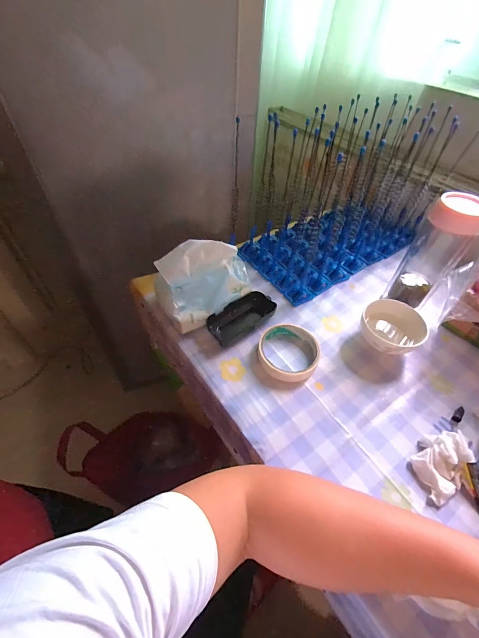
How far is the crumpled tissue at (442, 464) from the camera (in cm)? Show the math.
Edge pixels: (420, 439), (454, 495)
Physical size ≈ 7.3 cm
Size in pixels = √((454 - 420)² + (495 - 439)²) = 66 px
Focal length ≈ 290 px
Distance = focal length × physical size / size in pixels = 290 × 7.3 / 66 = 32.1 cm
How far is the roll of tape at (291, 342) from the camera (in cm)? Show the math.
Edge pixels: (256, 353), (320, 353)
Physical size ≈ 8.9 cm
Size in pixels = 320 - 256 = 64 px
Distance = focal length × physical size / size in pixels = 290 × 8.9 / 64 = 40.3 cm
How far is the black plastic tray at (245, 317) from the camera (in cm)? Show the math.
Edge pixels: (212, 336), (270, 298)
Physical size ≈ 10.7 cm
Size in pixels = √((270 - 212)² + (336 - 298)²) = 69 px
Distance = focal length × physical size / size in pixels = 290 × 10.7 / 69 = 45.0 cm
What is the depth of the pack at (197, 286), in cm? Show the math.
Edge pixels: (159, 304), (237, 249)
Physical size ≈ 14.4 cm
Size in pixels = √((237 - 159)² + (304 - 249)²) = 95 px
Distance = focal length × physical size / size in pixels = 290 × 14.4 / 95 = 44.0 cm
